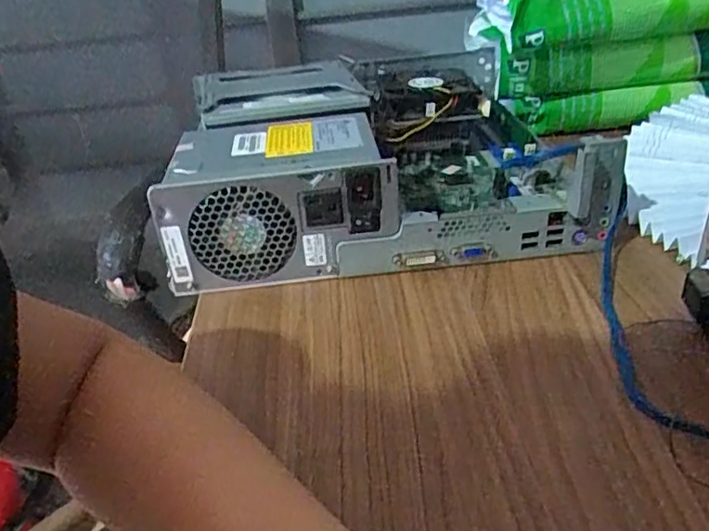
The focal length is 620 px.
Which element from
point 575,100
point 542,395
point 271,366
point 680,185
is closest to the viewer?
point 542,395

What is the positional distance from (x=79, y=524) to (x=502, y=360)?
3.522 feet

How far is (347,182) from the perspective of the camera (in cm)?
42.1

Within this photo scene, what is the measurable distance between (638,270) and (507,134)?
257mm

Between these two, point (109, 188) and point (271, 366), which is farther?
point (109, 188)

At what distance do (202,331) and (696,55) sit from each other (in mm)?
556

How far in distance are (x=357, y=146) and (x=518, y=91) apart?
294 millimetres

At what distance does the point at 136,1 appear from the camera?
1.063m

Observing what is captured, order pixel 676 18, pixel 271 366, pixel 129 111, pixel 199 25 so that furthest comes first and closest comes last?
1. pixel 129 111
2. pixel 199 25
3. pixel 676 18
4. pixel 271 366

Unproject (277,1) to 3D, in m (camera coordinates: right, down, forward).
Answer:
(-0.182, -0.619, 1.458)

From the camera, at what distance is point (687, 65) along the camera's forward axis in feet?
2.085

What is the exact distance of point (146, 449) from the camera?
260 mm

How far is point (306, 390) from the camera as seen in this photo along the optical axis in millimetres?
365

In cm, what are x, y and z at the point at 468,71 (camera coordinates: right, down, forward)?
(13.3, -22.7, 73.0)

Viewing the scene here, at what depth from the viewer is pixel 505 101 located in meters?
0.678

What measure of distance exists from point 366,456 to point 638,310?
8.02 inches

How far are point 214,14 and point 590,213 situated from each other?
0.734 meters

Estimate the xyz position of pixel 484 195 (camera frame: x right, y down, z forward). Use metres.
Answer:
(0.117, -0.063, 0.560)

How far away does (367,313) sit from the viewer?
0.427 meters

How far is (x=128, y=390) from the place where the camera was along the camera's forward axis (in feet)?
0.918

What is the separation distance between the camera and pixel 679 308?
390 mm

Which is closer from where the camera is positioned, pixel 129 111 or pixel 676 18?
pixel 676 18

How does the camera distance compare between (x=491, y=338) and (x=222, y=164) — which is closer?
(x=491, y=338)
